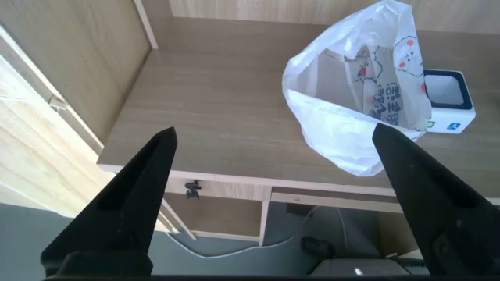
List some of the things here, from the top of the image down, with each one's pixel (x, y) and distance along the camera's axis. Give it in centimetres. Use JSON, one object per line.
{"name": "white plastic bag", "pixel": [365, 70], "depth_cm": 57.1}
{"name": "white box", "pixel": [453, 109], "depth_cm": 46.7}

